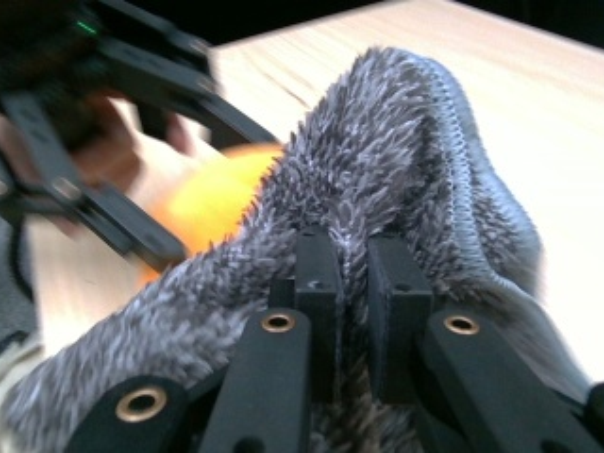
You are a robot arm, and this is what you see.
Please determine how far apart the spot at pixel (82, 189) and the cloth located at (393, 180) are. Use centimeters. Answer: 10.9
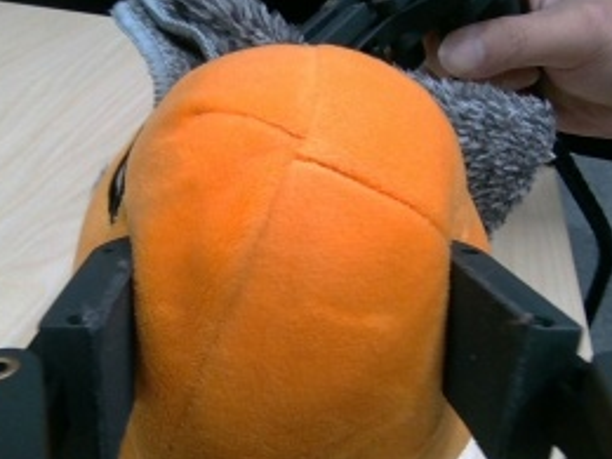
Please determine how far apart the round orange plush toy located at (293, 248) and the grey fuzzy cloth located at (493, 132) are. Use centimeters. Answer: 11.6
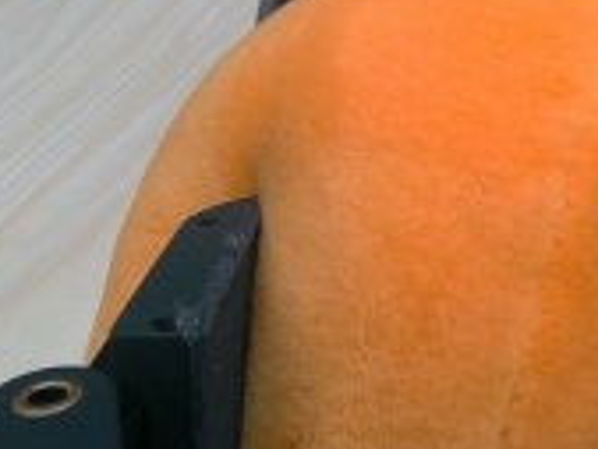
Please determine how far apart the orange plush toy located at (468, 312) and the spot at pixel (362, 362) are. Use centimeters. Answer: 1.2
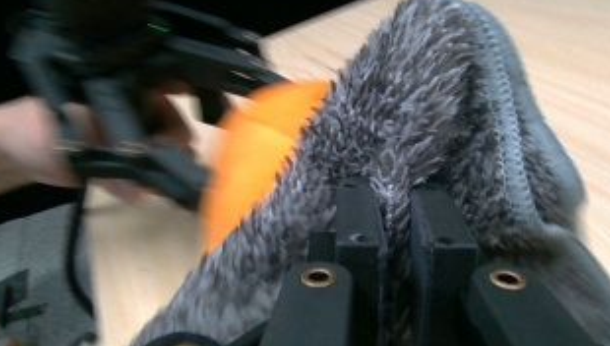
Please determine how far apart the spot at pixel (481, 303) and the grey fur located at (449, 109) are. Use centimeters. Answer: 4.2
